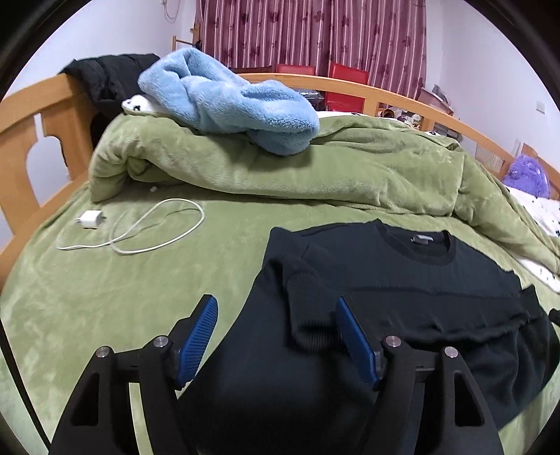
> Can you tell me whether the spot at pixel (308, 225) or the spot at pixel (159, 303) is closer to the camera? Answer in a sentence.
It looks like the spot at pixel (159, 303) is nearer.
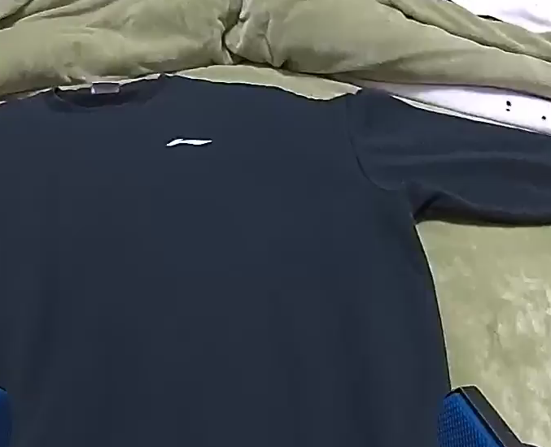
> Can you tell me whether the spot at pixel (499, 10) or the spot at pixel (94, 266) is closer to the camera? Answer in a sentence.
It looks like the spot at pixel (94, 266) is nearer.
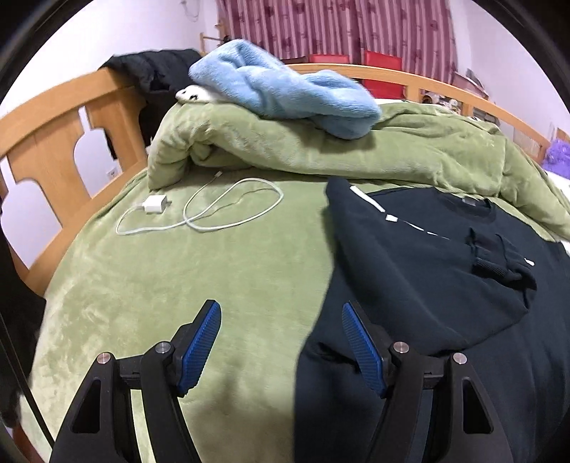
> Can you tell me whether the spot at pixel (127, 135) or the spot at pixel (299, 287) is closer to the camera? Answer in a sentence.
It looks like the spot at pixel (299, 287) is nearer.
